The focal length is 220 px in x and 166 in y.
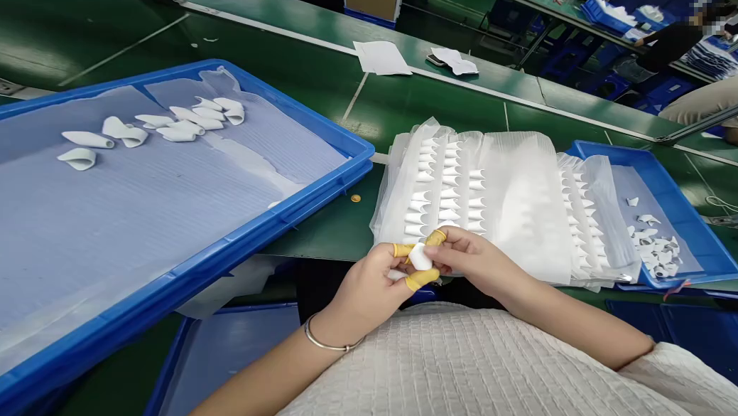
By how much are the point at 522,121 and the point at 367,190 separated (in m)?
0.70

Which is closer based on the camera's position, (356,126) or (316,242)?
(316,242)

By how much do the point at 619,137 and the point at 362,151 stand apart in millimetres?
1213

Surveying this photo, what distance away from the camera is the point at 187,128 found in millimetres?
474

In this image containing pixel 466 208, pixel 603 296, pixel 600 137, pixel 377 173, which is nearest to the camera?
pixel 466 208

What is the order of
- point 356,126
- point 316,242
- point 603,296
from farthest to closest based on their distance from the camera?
point 603,296
point 356,126
point 316,242

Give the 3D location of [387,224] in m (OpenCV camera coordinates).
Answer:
(0.032, 0.034, 0.358)

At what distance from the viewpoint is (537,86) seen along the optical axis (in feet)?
2.62

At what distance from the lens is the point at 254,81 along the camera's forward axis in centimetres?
46.1

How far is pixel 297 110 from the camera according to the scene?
44.8cm

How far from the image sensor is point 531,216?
362 mm

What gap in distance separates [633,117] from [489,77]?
39.88 inches

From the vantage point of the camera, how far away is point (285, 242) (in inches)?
18.81

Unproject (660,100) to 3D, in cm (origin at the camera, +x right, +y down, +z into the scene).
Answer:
(348.3, -173.1, 179.6)

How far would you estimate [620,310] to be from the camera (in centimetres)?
109.2

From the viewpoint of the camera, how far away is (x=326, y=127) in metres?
0.43

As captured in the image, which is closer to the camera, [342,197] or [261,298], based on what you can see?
[342,197]

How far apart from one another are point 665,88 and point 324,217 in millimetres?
4272

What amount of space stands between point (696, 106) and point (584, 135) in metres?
1.26

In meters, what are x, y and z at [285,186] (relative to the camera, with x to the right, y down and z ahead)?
(-0.138, -0.051, 0.437)

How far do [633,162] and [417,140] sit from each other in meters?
0.88

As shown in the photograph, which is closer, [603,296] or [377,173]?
[377,173]

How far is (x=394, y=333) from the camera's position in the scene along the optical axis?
0.25 metres
